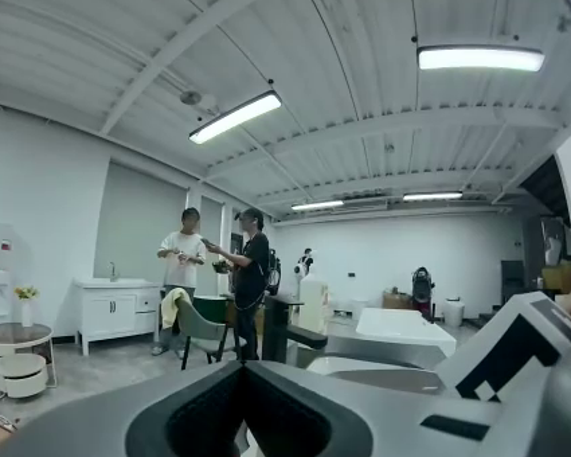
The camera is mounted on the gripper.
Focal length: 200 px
How far away from the viewer does the point at (302, 164) sit? Roughly is fine. Reply in plain English.
Estimated at 12 feet.
How distant is the point at (337, 312) from the point at (384, 305)? Roughly is fine. Reply in plain English.
They're about 4 feet apart.
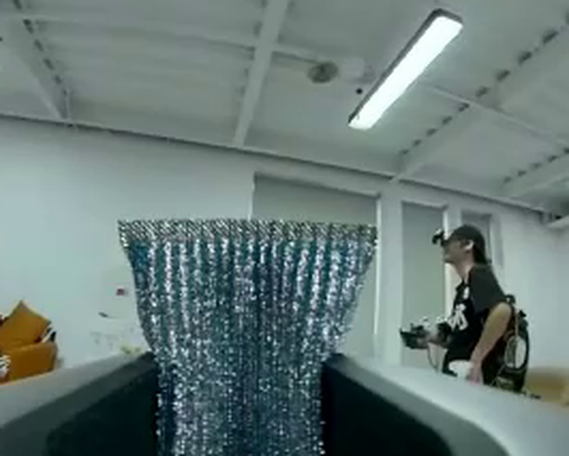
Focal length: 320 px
How far away from the viewer does the point at (416, 268) sit? Roughly is fine. Reply in plain English.
Estimated at 12 feet.
How distant is the point at (527, 260) from the point at (416, 268)? Roughly is fine. Reply in plain English.
They're about 6 feet apart.
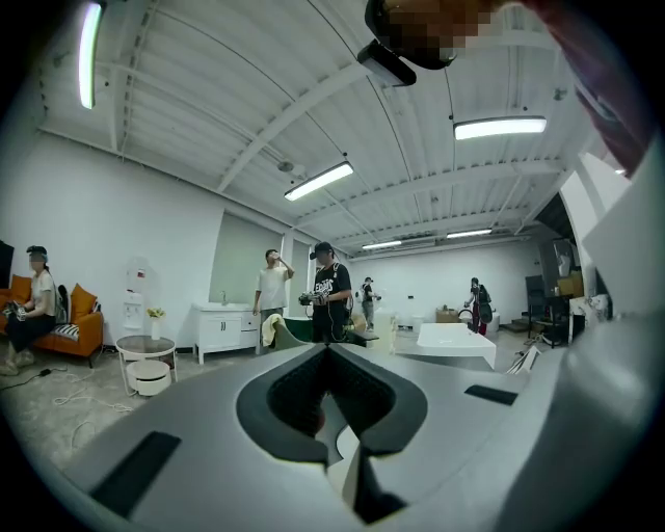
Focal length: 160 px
How far away from the viewer does the point at (410, 320) sit? Roughly is fine. Reply in plain English.
Estimated at 14 feet.
How distant is the point at (194, 216) from the point at (248, 325)? Roughly is fine. Reply in plain English.
They're about 7 feet apart.
